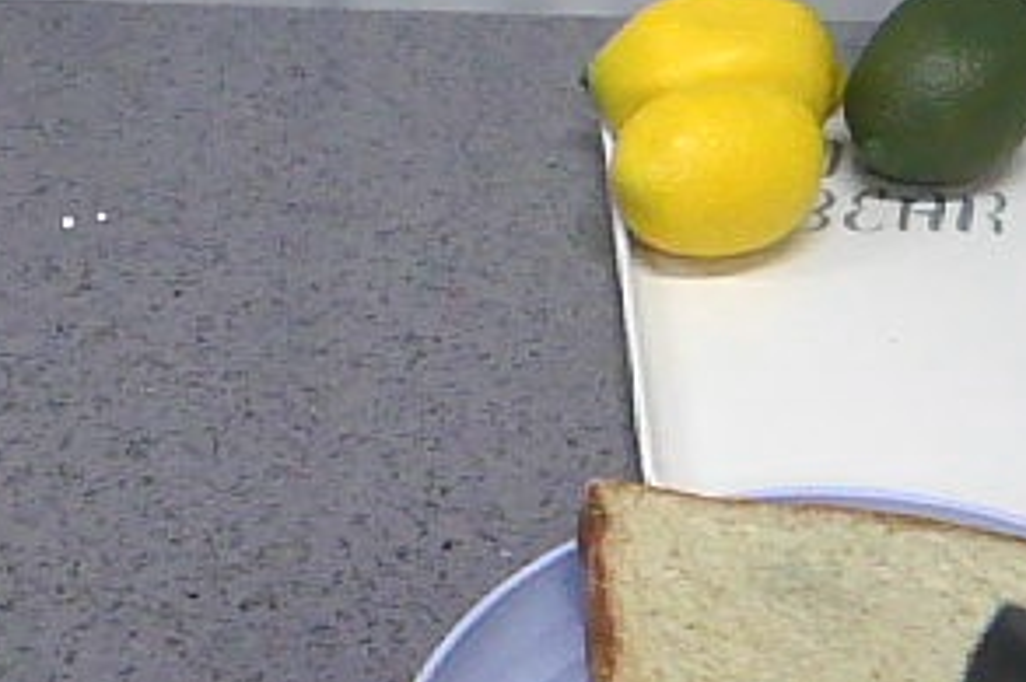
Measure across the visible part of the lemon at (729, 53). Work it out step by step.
Actual span ~ 8.4 cm
Endpoints: (592, 60), (833, 48)
Apparent span = sqrt((833 - 592)**2 + (60 - 48)**2) = 241 px
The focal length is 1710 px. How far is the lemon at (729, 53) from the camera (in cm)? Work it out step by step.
Depth = focal length * actual span / apparent span = 1710 * 8.4 / 241 = 59.6 cm
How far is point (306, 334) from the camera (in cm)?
53.8
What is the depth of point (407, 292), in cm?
56.0
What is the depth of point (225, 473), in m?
0.48
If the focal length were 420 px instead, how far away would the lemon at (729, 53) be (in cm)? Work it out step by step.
Depth = focal length * actual span / apparent span = 420 * 8.4 / 241 = 14.6 cm
